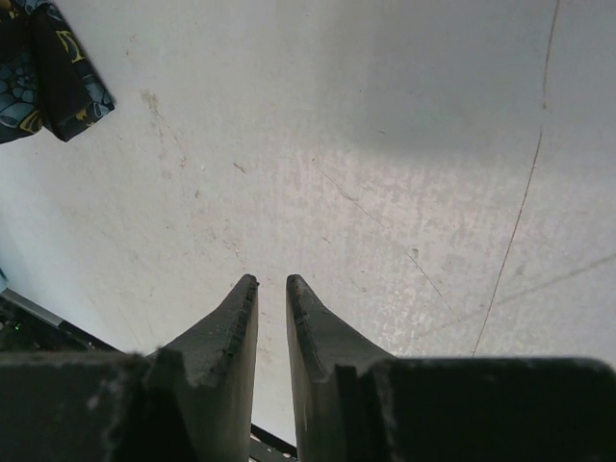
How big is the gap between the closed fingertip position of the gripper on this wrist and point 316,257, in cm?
6.2

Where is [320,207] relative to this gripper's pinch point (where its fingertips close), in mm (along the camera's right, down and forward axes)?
(19, -29, 41)

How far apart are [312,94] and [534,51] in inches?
2.90

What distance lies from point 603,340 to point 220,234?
17.8cm

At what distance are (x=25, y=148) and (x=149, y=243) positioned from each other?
11.5cm

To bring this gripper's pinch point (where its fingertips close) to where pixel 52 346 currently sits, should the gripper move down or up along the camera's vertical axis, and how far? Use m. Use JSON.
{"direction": "down", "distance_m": 0.114}

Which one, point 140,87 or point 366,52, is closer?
point 366,52

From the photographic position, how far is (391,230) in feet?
0.59

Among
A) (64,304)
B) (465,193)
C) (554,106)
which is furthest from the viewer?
(64,304)

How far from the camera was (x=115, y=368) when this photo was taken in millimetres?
32

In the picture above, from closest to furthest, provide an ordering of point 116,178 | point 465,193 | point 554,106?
1. point 554,106
2. point 465,193
3. point 116,178

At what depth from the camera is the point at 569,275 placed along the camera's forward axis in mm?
158

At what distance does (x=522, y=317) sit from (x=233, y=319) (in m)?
0.13

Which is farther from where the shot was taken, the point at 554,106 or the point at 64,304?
the point at 64,304

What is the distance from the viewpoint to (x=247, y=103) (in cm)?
17.6

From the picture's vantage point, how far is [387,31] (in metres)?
0.14

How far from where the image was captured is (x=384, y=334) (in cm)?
21.6

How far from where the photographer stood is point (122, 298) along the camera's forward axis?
1.081ft

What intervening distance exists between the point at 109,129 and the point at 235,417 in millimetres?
200

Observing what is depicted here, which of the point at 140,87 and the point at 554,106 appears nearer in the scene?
the point at 554,106

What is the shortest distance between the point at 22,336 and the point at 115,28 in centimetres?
42.1

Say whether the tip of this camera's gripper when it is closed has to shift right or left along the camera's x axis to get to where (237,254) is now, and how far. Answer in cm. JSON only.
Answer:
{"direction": "left", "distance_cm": 2.7}

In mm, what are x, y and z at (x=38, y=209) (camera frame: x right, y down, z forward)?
(-217, -17, 313)

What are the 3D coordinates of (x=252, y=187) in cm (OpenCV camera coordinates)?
(-2.8, -2.1, 20.1)

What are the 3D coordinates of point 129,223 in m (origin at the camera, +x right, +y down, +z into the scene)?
(-0.119, -0.005, 0.266)

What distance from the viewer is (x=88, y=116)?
215 millimetres

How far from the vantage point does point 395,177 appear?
0.17 meters
